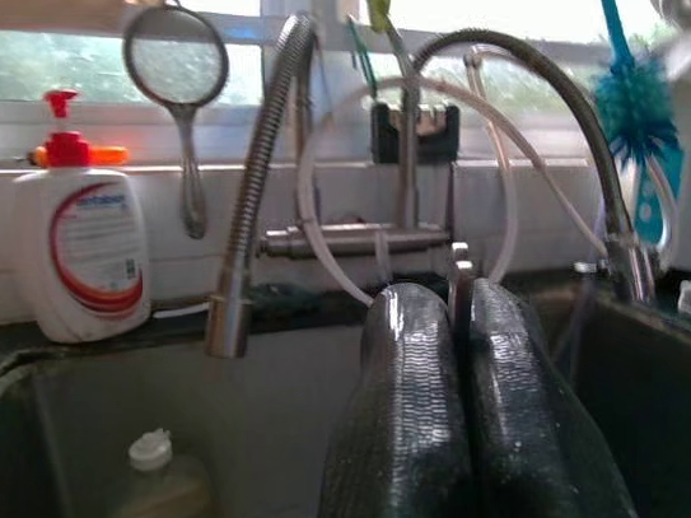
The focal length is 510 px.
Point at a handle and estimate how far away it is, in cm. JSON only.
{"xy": [194, 200], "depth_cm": 45.5}
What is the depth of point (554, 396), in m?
0.065
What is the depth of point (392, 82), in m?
0.447
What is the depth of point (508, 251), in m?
0.540
